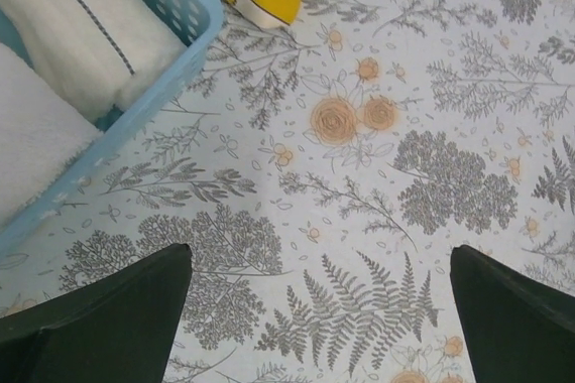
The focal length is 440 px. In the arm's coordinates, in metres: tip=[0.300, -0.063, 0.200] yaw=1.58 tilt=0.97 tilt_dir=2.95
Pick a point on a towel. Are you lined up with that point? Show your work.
Towel: at (101, 46)
Where the gripper would land if lowered vertically: (253, 238)
Error right in the image ≈ -0.098 m
Error up in the image ≈ 0.114 m
Image right, in the arm's axes = (cos(yaw), sin(yaw)) = (cos(1.58), sin(1.58)) = (-0.009, 1.000)
Image up, in the arm's axes = (-sin(yaw), cos(yaw)) = (-1.000, -0.009)
Move = error right × image right + error up × image up = -0.098 × (-0.009, 1.000) + 0.114 × (-1.000, -0.009) = (-0.113, -0.099) m
Goal = tip + move = (0.300, -0.063) + (-0.113, -0.099) = (0.187, -0.162) m
Length of the move = √((-0.113)² + (-0.099)²) = 0.150 m
Lined up (within 0.02 m)? 0.150 ≥ 0.02, so no
